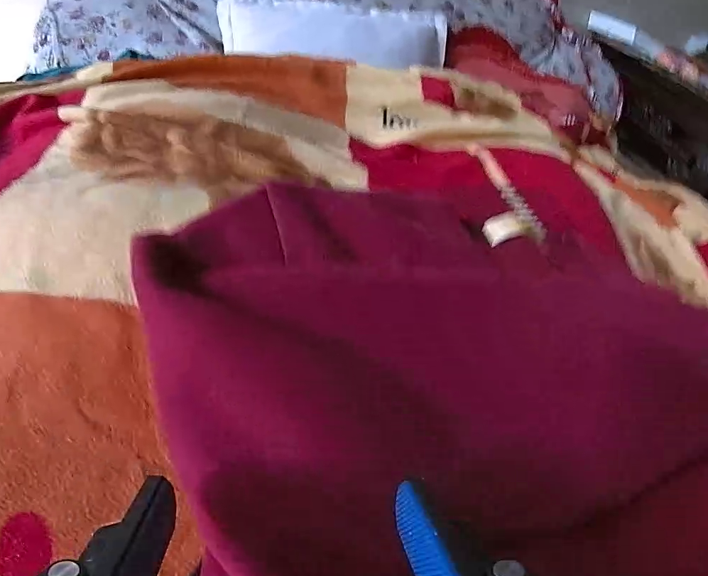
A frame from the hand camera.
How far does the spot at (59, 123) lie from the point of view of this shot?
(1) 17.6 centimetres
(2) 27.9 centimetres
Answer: 2
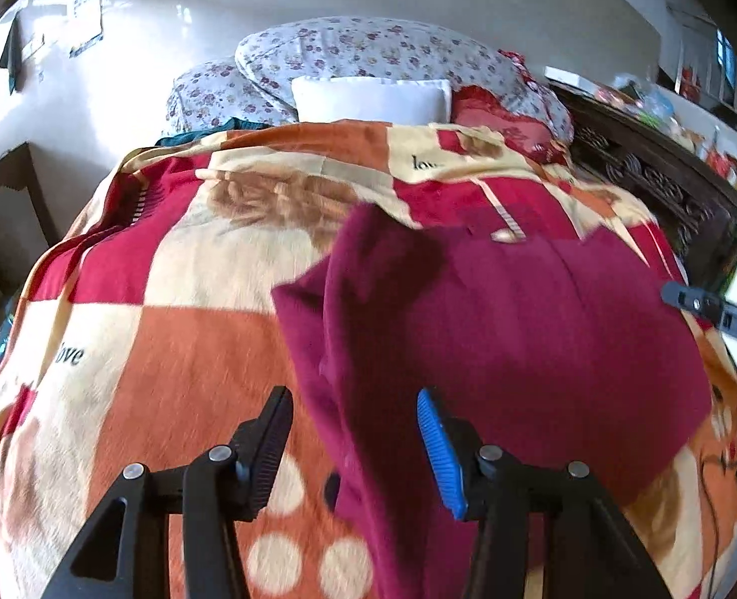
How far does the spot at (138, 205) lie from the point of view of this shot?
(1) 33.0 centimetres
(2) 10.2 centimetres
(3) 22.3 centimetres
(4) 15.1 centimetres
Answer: 1
